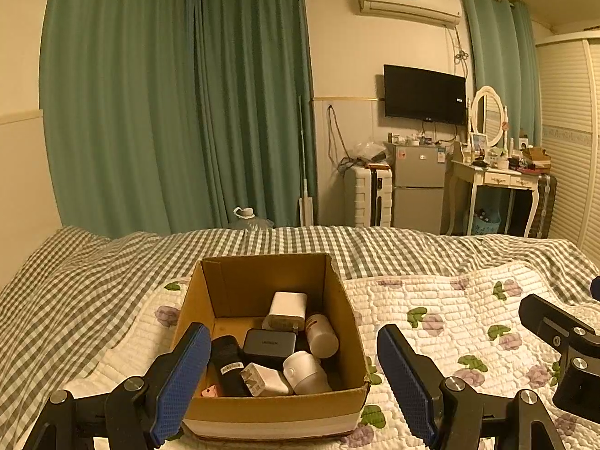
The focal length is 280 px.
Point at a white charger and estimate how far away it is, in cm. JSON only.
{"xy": [286, 309], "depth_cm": 36.8}
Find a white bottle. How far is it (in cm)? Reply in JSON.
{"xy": [322, 334], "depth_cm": 32.2}
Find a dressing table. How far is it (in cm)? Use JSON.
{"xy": [500, 179], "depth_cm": 158.7}
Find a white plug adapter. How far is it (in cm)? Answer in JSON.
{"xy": [264, 379], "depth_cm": 27.8}
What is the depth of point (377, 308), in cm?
41.4
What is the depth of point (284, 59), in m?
1.813
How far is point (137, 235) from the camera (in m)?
0.686
